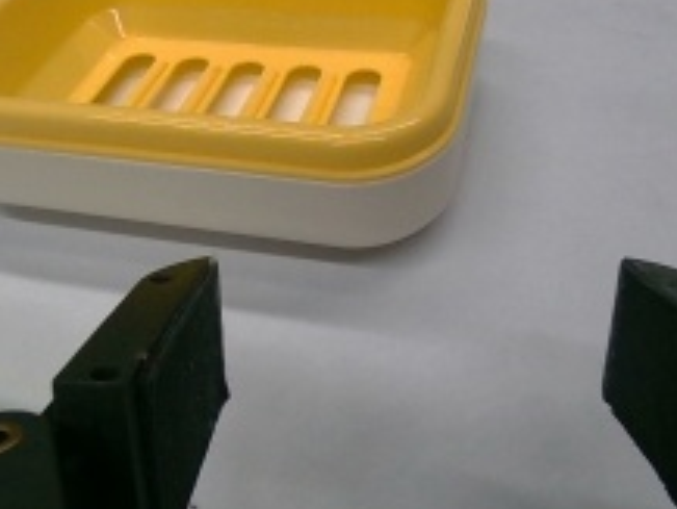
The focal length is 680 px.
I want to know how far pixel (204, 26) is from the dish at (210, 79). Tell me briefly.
The Euclidean distance from pixel (204, 26) to the dish at (210, 79) measures 1 inch.
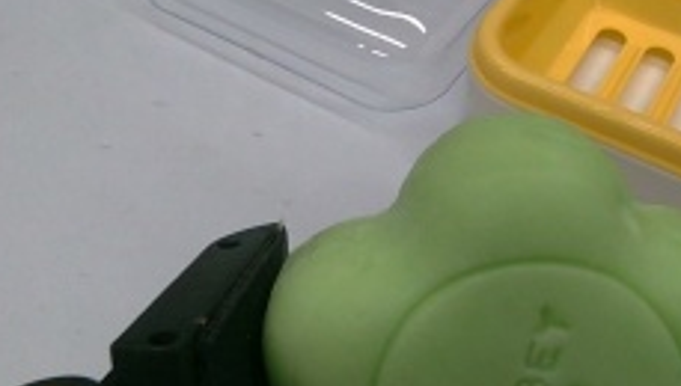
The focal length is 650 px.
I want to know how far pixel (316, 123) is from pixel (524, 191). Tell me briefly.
The Euclidean distance from pixel (316, 123) to pixel (524, 191) measures 6 inches.
